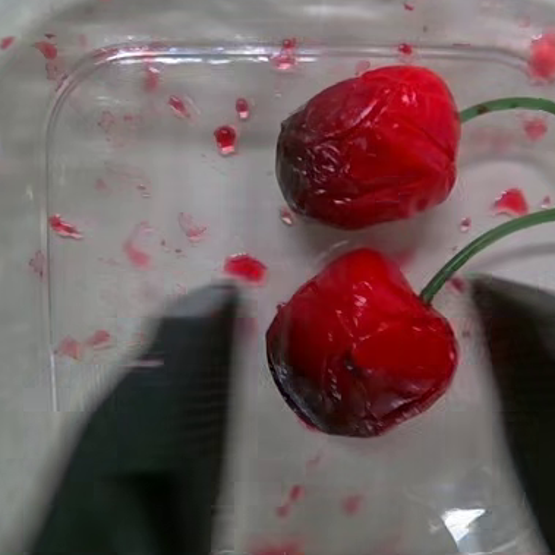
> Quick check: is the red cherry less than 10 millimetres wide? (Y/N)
N.
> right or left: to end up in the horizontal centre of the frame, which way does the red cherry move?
Left.
